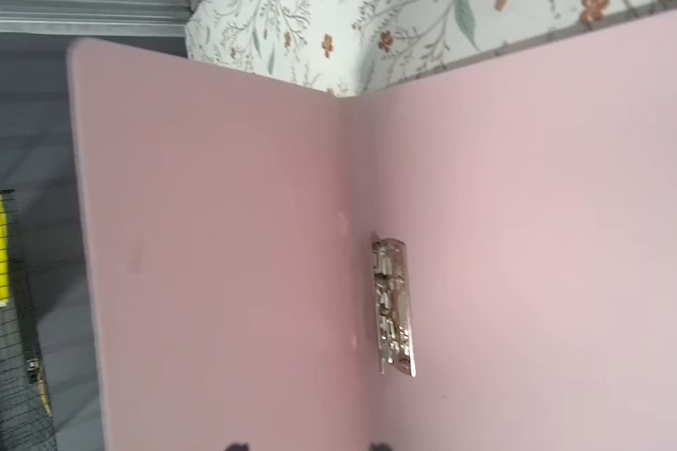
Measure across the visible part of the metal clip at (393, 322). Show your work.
Real size ≈ 9.8 cm
Edge pixels: (387, 239), (397, 369)
Apparent size = sqrt((397 - 387)^2 + (369 - 239)^2) = 130 px
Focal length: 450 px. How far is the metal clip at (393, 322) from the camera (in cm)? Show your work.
Distance from the camera = focal length * real size / apparent size = 450 * 9.8 / 130 = 33.9 cm
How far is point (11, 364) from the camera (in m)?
0.62
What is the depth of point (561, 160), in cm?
21.1
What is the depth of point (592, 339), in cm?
21.2
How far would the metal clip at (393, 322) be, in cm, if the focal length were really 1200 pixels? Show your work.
Distance from the camera = focal length * real size / apparent size = 1200 * 9.8 / 130 = 90.5 cm
